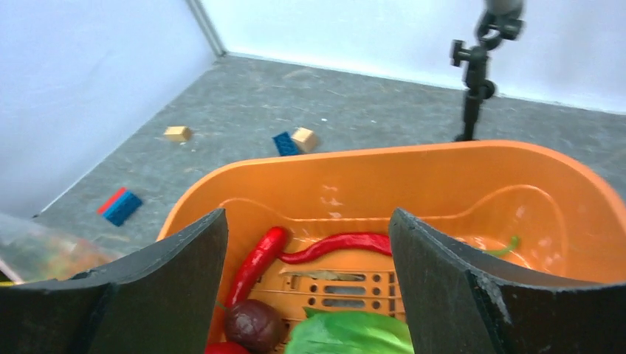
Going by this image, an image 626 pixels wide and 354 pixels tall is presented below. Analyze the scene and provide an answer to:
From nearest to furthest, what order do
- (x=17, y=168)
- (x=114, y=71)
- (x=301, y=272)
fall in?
(x=301, y=272) → (x=17, y=168) → (x=114, y=71)

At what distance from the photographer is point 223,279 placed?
0.390m

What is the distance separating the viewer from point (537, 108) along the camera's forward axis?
0.505 m

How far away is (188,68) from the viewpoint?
94.0cm

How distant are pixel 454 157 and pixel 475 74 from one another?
0.314 ft

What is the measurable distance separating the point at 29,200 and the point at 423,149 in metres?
0.890

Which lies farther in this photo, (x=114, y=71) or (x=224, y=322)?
(x=114, y=71)

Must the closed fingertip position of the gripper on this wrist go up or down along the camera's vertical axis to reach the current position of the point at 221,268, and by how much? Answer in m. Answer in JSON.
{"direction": "down", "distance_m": 0.022}

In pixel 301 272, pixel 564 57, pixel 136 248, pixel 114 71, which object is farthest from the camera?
pixel 114 71

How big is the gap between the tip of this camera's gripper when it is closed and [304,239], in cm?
29.2

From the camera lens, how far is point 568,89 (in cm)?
49.3

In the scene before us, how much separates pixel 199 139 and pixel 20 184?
0.430 meters

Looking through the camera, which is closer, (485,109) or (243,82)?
(485,109)

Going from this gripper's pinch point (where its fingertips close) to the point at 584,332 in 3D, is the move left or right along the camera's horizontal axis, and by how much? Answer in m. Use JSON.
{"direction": "right", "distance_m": 0.042}

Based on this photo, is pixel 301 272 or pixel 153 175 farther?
pixel 153 175

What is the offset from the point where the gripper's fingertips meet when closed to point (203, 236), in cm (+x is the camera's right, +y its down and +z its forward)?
(-3.7, 0.4, -3.5)

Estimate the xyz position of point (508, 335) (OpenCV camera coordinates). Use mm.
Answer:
(38, 30, 60)

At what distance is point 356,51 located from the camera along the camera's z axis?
0.684 m

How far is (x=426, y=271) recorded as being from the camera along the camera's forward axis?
0.101 metres

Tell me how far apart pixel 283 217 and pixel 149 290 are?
1.102ft

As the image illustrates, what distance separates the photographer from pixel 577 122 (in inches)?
18.50

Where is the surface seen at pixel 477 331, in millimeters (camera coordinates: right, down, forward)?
(37, 34, 70)

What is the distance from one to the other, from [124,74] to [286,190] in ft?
2.267

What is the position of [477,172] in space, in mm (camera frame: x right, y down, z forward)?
(158, -5, 303)

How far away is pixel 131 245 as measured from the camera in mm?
553

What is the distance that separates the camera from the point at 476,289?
0.231ft

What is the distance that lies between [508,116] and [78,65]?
2.946 ft
